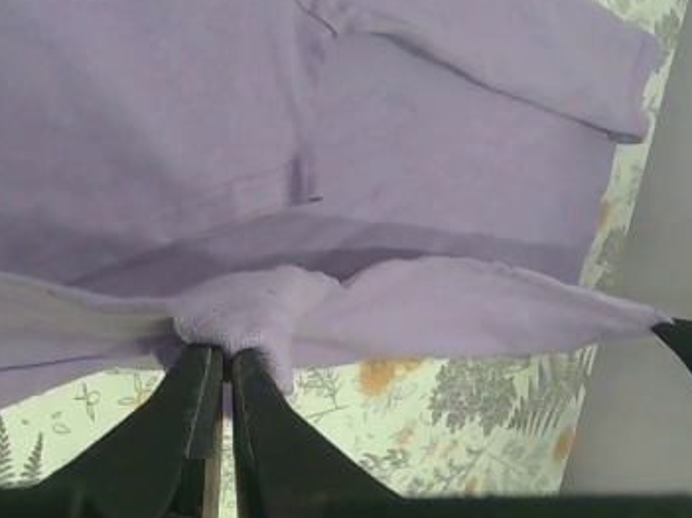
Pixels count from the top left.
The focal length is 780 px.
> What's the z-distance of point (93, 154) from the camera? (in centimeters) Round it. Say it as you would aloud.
thirty-two centimetres
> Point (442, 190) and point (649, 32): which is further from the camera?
point (649, 32)
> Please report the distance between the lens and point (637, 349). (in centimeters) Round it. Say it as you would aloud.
eighty-three centimetres
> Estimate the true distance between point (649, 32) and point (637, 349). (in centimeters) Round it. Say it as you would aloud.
thirty-one centimetres
